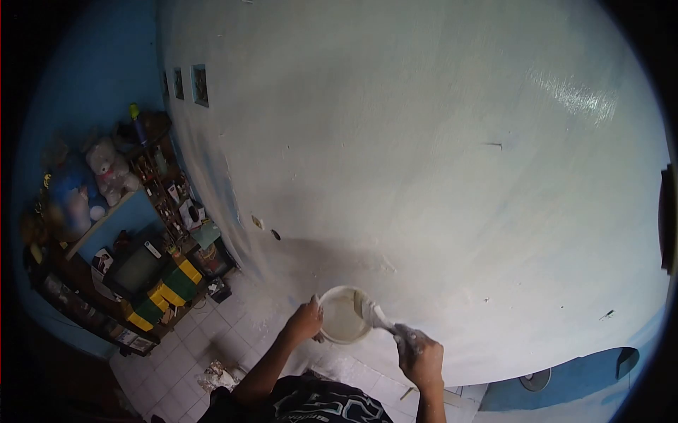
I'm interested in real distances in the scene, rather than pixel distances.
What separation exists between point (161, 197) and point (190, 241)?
483mm

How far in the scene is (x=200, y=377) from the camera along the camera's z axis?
915mm

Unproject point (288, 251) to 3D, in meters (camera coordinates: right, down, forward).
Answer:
(-0.265, 0.151, 1.003)

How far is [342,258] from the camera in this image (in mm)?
747

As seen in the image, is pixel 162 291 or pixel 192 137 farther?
pixel 162 291

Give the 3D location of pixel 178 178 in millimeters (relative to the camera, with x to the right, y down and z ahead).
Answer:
(-1347, -338, 1370)

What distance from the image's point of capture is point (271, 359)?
0.340 m

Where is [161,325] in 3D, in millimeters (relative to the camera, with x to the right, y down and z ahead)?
(-1817, 1056, 1383)

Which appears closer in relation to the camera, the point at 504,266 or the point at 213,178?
the point at 504,266

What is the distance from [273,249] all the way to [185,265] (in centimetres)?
114.4

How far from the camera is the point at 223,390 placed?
0.907ft

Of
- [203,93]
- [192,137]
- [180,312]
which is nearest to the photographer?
[203,93]

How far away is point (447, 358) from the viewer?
77.1cm

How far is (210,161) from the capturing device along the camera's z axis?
37.91 inches

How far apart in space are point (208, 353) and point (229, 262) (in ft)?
3.299

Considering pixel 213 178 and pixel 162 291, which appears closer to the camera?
pixel 213 178

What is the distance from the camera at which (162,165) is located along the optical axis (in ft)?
3.780

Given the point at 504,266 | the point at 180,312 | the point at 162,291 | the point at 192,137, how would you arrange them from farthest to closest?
the point at 180,312
the point at 162,291
the point at 192,137
the point at 504,266

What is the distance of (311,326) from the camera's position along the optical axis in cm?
39.6

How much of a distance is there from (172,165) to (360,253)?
158.1 centimetres

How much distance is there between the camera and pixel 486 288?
0.450 metres

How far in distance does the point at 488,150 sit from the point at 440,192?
5.20 inches

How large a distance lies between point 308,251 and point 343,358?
149.4cm
